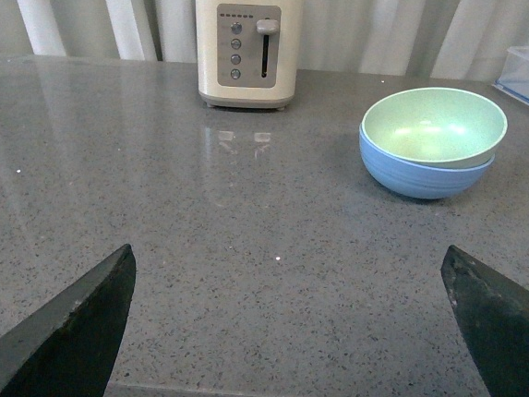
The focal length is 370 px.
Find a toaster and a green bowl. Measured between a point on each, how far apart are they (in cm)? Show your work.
Toaster: at (247, 8), depth ≈ 49.6 cm
Green bowl: at (432, 126), depth ≈ 43.8 cm
Difference in the image plane ≈ 27.8 cm
Depth difference = 49.6 − 43.8 = 5.8 cm
Straight-line distance = √(difference in the image plane² + depth difference²) = √(27.8² + 5.8²) = 28.4 cm
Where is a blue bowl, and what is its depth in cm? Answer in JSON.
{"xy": [410, 179], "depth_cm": 36.1}
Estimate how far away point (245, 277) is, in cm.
29.4
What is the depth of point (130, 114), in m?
0.56
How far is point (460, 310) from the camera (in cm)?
9.2
